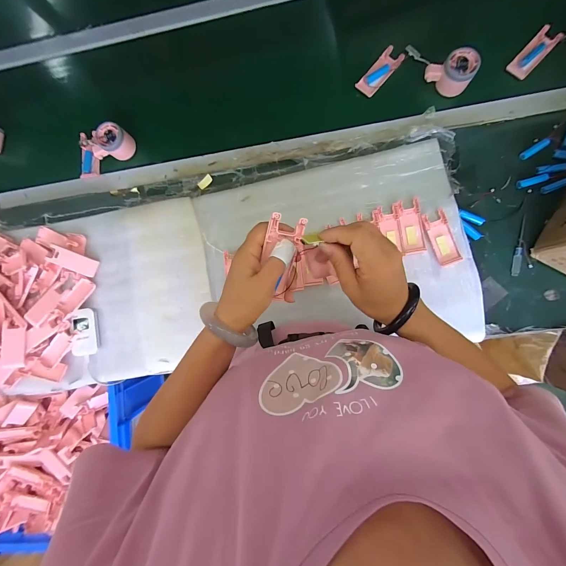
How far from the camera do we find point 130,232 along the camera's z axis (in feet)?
1.910

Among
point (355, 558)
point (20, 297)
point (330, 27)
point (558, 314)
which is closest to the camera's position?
point (355, 558)

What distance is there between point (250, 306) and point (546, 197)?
60.5 centimetres

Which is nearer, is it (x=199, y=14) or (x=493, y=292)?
(x=493, y=292)

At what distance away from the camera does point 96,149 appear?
599mm

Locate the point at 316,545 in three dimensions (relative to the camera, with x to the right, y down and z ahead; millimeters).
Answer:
(19, 147, 156)

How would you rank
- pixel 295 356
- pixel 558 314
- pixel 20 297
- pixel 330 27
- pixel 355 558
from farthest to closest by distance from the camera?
pixel 330 27
pixel 20 297
pixel 558 314
pixel 295 356
pixel 355 558

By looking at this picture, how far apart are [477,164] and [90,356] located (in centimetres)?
86.9

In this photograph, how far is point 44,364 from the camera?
1.919ft

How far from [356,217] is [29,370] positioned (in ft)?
2.434

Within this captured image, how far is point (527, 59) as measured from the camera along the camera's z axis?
0.523 metres

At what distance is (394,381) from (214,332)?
0.182 m

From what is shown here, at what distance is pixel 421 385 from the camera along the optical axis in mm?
237

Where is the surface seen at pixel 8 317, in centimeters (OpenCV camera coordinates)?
(-57.1, 7.2, 58.5)

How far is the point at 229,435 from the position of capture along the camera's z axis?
0.229 meters

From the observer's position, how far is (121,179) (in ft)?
2.004

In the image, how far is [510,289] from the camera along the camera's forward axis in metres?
0.521

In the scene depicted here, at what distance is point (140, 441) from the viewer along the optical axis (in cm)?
32.4

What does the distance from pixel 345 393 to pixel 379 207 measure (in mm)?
406

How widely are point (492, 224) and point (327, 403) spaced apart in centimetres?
51.4

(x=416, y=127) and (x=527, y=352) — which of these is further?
(x=527, y=352)

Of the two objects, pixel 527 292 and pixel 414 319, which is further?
pixel 527 292

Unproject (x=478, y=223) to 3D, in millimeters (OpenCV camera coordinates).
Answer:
(367, -112, 524)
